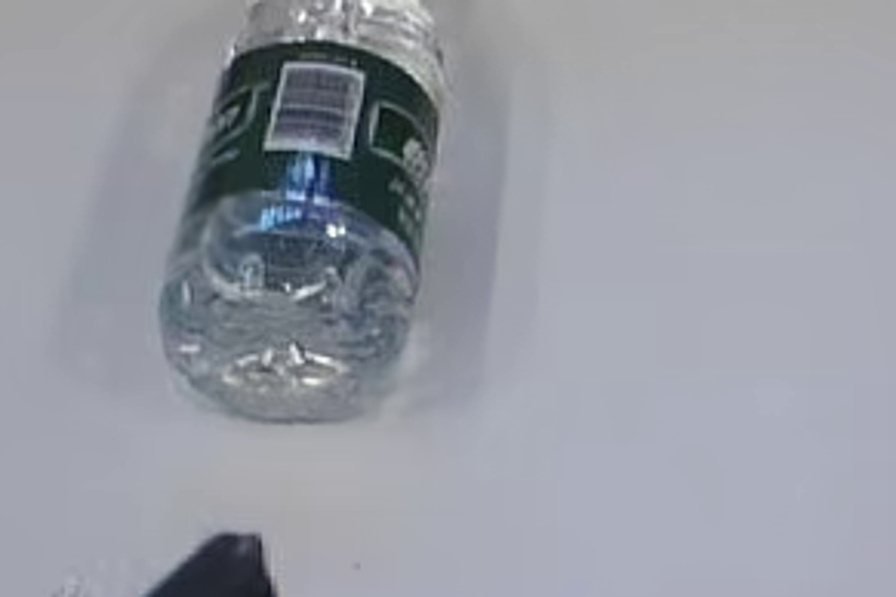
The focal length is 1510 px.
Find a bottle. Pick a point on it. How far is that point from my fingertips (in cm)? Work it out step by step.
Where the fingertips would meet: at (647, 572), depth: about 12.1 cm
Bottle: at (290, 290), depth: about 35.5 cm
Ahead = object depth - fingertip depth = 35.5 - 12.1 = 23.4 cm
Right of the fingertips: about -8.6 cm
Down from the fingertips: about -1.7 cm
Distance = sqrt(ahead^2 + right^2 + down^2) = sqrt(23.4^2 + (-8.6)^2 + (-1.7)^2) = 25.0 cm
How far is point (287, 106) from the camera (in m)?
0.381
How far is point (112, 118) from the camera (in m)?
0.455
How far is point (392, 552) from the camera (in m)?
0.370
